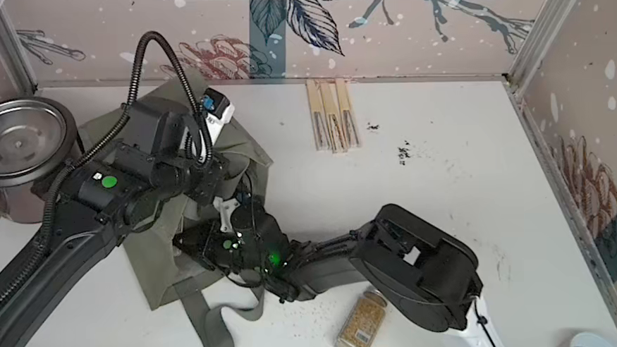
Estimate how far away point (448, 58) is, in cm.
122.5
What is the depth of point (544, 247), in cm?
95.6
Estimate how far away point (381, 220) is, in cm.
62.2
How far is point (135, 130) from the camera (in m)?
0.57
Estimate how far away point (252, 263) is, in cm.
82.2
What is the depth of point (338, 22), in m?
1.16
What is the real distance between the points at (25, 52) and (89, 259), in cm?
85.2
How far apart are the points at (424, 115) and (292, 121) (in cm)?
30.3
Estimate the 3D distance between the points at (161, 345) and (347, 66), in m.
0.76
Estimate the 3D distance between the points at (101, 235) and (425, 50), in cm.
96.2
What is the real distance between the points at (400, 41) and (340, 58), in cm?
14.1
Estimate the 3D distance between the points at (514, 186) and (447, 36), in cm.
37.2
